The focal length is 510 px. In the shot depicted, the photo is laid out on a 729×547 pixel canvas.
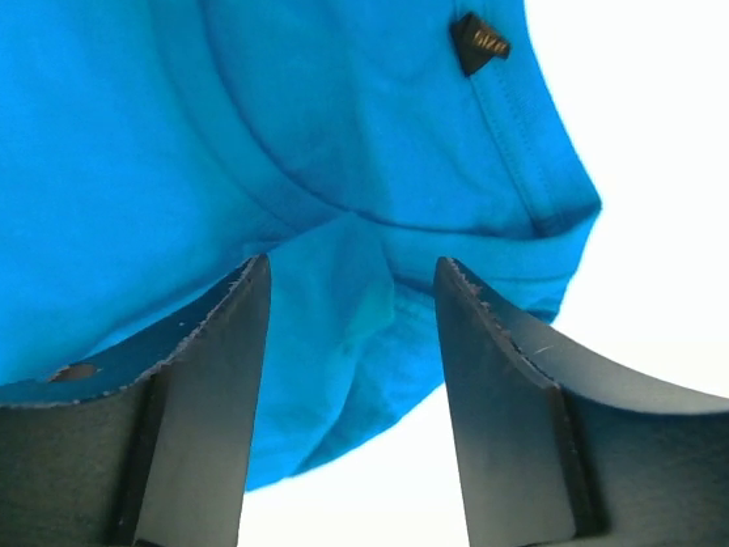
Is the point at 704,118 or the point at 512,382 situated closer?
the point at 512,382

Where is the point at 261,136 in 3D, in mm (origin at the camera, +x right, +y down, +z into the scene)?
(-37, -48, 180)

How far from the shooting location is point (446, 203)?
19.0cm

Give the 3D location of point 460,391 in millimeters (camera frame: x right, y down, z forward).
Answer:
(22, 27, 117)

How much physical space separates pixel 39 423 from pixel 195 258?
152 mm

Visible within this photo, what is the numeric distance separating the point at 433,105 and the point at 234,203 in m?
0.080

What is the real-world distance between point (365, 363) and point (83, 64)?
0.484 feet

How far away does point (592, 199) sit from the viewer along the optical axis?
0.189 metres

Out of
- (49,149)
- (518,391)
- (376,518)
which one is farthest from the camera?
(376,518)

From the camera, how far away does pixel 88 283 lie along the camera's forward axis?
0.196 meters

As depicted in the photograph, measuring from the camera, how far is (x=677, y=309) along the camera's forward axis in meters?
0.219

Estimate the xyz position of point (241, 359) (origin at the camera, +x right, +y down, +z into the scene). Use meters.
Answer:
(-0.028, 0.020, 0.115)

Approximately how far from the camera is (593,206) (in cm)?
18.8

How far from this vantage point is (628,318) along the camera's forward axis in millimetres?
219

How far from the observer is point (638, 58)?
185 millimetres

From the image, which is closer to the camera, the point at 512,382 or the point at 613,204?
the point at 512,382

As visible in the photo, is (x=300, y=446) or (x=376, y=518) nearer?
(x=300, y=446)

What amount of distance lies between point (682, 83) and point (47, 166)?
23.3 cm

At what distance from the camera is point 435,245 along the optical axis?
0.636ft

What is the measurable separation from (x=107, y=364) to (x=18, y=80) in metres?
0.147

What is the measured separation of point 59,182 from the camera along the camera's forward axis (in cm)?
18.4

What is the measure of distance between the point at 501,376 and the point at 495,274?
0.372 feet

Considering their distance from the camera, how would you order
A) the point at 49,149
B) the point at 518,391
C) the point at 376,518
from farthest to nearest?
the point at 376,518 → the point at 49,149 → the point at 518,391
